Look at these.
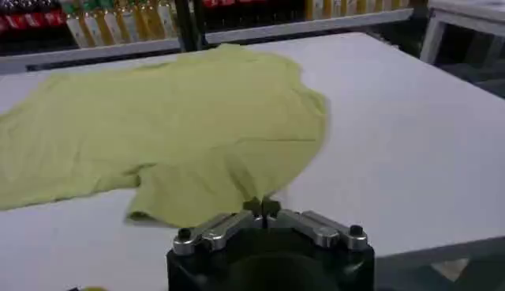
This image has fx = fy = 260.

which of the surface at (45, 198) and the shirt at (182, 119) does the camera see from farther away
shirt at (182, 119)
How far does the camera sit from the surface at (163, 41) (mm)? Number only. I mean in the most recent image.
1067
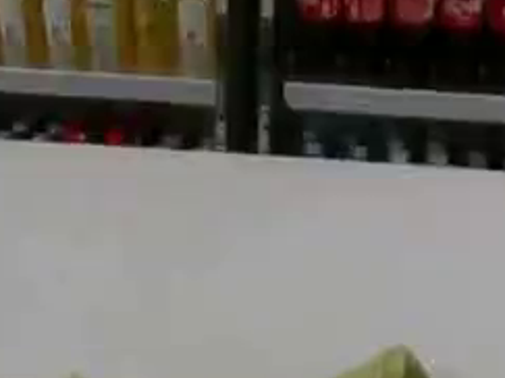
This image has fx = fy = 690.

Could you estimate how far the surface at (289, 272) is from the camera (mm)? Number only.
433
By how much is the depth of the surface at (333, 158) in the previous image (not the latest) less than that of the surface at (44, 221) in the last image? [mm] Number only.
214
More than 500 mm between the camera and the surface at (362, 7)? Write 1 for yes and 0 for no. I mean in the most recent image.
1
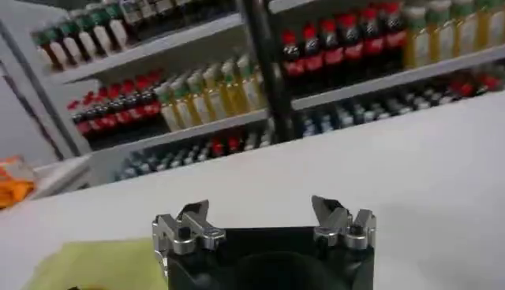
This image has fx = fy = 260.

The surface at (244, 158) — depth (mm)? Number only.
543
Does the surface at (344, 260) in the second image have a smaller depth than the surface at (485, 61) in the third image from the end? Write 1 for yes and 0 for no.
1
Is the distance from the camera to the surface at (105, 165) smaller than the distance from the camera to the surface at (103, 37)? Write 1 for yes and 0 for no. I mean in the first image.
1
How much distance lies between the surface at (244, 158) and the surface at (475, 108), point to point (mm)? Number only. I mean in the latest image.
429
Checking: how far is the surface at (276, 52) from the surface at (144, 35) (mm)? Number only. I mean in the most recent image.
541
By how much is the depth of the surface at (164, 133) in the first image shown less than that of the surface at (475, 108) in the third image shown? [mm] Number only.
110
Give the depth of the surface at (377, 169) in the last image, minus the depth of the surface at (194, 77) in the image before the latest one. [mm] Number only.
-730
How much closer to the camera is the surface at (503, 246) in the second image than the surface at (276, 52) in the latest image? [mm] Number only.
407
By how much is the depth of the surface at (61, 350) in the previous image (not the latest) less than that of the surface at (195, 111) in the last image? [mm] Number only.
743
